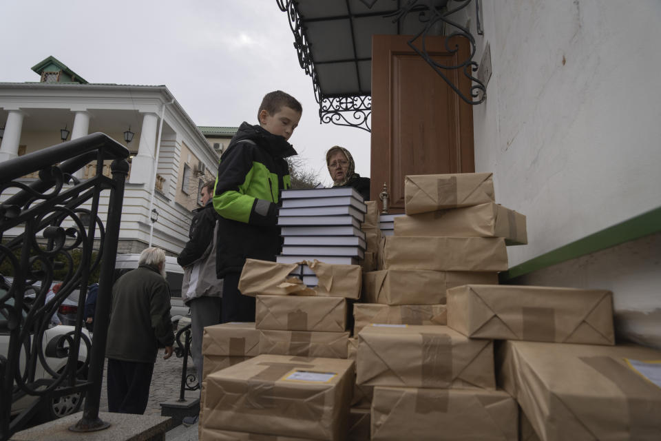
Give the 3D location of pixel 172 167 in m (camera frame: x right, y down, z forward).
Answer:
(-6.72, -2.24, 17.70)

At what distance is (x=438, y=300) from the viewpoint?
1.66m

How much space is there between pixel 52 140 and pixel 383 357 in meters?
21.5

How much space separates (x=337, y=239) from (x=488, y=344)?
916mm

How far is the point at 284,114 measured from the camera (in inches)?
97.3

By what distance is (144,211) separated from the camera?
15.3 m

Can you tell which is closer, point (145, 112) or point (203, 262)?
point (203, 262)

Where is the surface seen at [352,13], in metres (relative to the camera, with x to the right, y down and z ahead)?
(0.23, -2.21, 4.45)

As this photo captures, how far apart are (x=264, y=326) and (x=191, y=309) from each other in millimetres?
1800

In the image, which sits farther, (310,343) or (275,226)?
(275,226)

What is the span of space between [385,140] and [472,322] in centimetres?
274

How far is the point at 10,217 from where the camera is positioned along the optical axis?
4.54ft

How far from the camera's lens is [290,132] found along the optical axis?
8.35 feet

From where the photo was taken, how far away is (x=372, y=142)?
148 inches

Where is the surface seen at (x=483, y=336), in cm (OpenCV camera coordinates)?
(45, 34, 122)

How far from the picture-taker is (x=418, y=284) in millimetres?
1671

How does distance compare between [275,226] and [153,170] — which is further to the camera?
[153,170]

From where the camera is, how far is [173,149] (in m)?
17.8

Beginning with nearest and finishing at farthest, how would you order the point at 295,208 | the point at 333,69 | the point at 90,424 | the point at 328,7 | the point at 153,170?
the point at 90,424, the point at 295,208, the point at 328,7, the point at 333,69, the point at 153,170

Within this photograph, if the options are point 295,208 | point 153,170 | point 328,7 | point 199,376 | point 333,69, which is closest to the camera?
point 295,208

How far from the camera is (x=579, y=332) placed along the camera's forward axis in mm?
1152

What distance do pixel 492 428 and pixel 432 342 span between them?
268 mm

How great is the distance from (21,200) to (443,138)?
3050mm
